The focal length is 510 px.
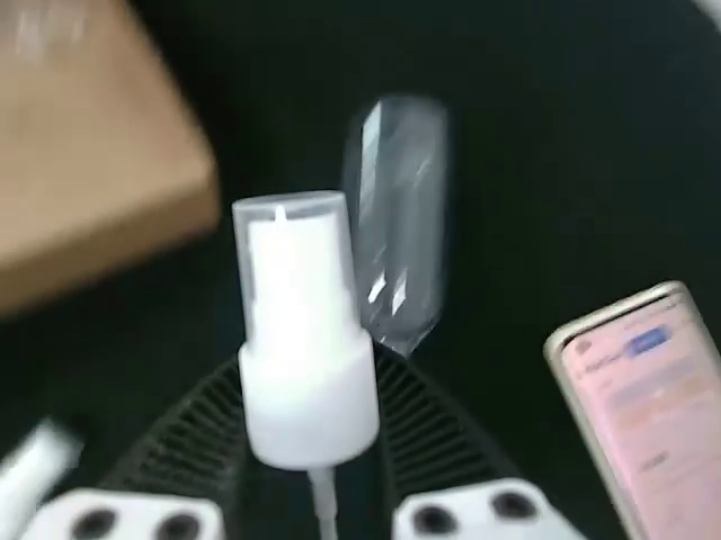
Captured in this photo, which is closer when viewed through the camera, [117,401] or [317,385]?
[317,385]

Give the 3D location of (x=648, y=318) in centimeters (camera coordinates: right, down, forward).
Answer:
(12.9, 2.2, 23.6)

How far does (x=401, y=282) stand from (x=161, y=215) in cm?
9.8

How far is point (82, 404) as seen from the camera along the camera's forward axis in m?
0.187

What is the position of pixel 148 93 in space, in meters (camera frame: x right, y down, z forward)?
(-0.078, -0.062, 0.179)

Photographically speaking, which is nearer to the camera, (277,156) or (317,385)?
(317,385)

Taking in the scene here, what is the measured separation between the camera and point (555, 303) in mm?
232

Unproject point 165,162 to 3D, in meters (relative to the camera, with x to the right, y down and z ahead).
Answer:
(-0.068, -0.036, 0.169)

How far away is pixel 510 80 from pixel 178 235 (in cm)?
17.5

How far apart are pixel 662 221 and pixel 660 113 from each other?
61 mm

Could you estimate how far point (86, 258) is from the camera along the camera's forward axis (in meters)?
0.174

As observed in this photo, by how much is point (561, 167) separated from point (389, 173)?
0.087m

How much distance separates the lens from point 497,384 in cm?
21.9

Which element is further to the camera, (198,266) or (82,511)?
(198,266)

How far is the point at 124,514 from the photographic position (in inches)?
2.93

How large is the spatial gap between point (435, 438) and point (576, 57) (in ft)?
0.785

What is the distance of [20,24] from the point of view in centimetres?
19.4

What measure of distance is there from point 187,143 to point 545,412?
0.179 metres

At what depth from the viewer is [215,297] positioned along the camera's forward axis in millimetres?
203

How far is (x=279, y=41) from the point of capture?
236 millimetres

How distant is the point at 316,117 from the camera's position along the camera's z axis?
0.230 meters
